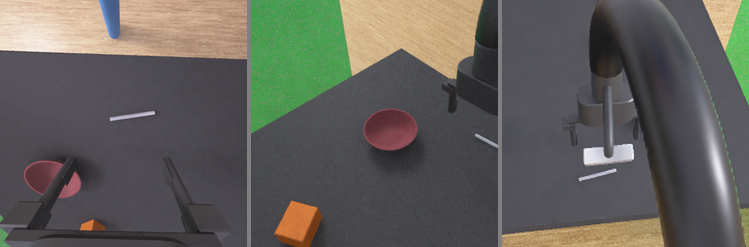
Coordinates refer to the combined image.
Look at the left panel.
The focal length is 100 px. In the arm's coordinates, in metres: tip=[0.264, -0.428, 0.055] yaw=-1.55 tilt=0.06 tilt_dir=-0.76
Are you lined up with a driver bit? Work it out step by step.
Driver bit: at (132, 115)
Spot straight below the gripper: (119, 133)
Error right in the image ~ 0.023 m
Error up in the image ~ 0.037 m
Image right, in the arm's axes = (cos(yaw), sin(yaw)) = (cos(-1.55), sin(-1.55)) = (0.021, -1.000)
Image up, in the arm's axes = (-sin(yaw), cos(yaw)) = (1.000, 0.021)
Move = error right * image right + error up * image up = 0.023 * (0.021, -1.000) + 0.037 * (1.000, 0.021) = (0.037, -0.022) m
Goal = tip + move = (0.264, -0.428) + (0.037, -0.022) = (0.301, -0.450) m
Distance to move = sqrt(0.037**2 + (-0.022)**2) = 0.043 m
Lined up (within 0.02 m)? 0.043 >= 0.02, so no
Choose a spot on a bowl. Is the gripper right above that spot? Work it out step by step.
Bowl: at (46, 175)
Spot straight below the gripper: (119, 133)
Error right in the image ~ -0.162 m
Error up in the image ~ -0.096 m
Image right, in the arm's axes = (cos(yaw), sin(yaw)) = (cos(-1.55), sin(-1.55)) = (0.021, -1.000)
Image up, in the arm's axes = (-sin(yaw), cos(yaw)) = (1.000, 0.021)
Move = error right * image right + error up * image up = -0.162 * (0.021, -1.000) + (-0.096) * (1.000, 0.021) = (-0.099, 0.160) m
Goal = tip + move = (0.264, -0.428) + (-0.099, 0.160) = (0.165, -0.268) m
Distance to move = sqrt((-0.099)**2 + 0.160**2) = 0.188 m
Lined up (within 0.02 m)? 0.188 >= 0.02, so no
